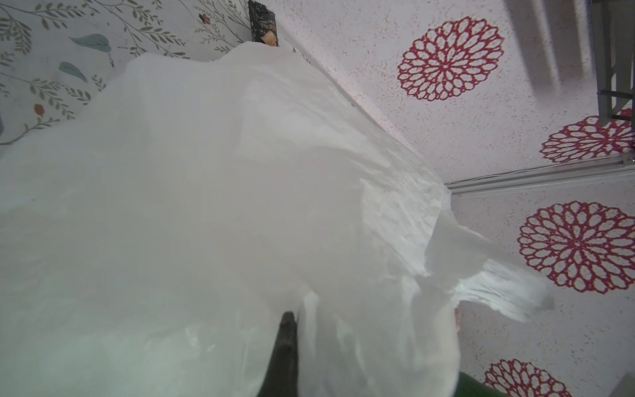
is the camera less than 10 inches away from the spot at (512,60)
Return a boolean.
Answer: false
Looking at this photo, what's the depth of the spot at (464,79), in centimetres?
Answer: 45.7 centimetres
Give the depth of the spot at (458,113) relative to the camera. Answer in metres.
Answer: 0.529 metres
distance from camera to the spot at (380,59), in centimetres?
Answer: 45.7 centimetres
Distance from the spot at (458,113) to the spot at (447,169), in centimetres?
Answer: 23.3 centimetres
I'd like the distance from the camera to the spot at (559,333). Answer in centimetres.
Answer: 53.2 centimetres
